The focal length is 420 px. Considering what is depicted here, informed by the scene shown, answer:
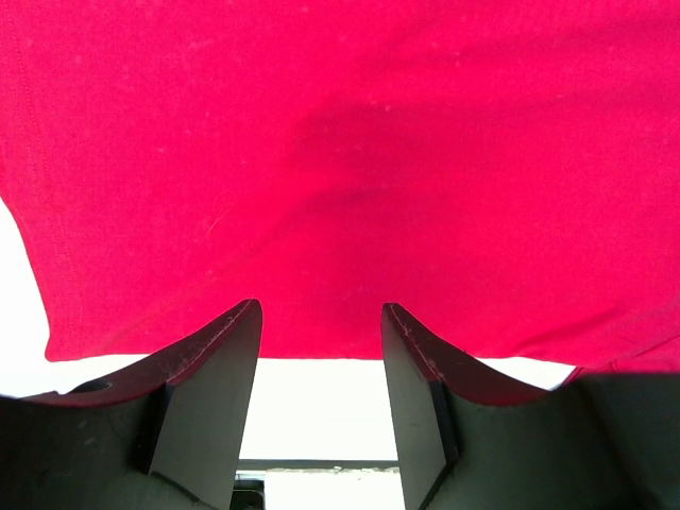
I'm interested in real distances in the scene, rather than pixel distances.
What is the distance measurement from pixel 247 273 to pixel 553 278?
0.20 meters

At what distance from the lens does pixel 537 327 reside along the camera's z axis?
0.29 m

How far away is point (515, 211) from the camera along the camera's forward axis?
261 mm

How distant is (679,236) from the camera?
0.27 m

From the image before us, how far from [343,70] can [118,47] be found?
0.406 feet

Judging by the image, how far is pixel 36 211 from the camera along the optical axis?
25.3cm

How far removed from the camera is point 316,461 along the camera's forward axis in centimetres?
33.0

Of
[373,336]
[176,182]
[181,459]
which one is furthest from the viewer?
[373,336]

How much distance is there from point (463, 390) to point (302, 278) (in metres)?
0.21

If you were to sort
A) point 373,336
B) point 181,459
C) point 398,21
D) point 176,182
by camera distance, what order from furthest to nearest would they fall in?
point 373,336, point 176,182, point 398,21, point 181,459

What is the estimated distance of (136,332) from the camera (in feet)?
0.93

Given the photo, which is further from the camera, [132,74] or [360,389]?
[360,389]

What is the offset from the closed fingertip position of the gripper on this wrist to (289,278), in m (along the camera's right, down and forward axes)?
(-0.025, -0.006, 0.123)

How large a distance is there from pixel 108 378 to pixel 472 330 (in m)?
0.25

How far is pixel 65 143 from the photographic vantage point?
0.24m

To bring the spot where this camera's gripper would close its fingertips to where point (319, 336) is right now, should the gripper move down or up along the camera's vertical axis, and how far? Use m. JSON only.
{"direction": "down", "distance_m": 0.035}

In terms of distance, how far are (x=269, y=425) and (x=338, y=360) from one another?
7.8 cm

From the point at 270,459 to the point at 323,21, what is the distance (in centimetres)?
30.9

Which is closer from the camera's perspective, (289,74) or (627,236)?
(289,74)

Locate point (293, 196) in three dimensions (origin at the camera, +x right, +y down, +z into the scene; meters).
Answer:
(-0.026, -0.040, 0.254)

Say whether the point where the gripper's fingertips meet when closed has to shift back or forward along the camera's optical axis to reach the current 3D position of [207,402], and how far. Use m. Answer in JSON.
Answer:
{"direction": "back", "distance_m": 0.058}

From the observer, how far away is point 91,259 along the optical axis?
0.869 feet

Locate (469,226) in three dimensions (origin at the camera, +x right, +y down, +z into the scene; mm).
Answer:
(85, -22, 263)

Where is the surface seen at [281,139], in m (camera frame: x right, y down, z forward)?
(-0.032, -0.071, 0.243)

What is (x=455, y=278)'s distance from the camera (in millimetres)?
275

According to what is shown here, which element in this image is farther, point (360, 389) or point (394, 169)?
point (360, 389)

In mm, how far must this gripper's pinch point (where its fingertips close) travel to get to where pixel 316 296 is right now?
128
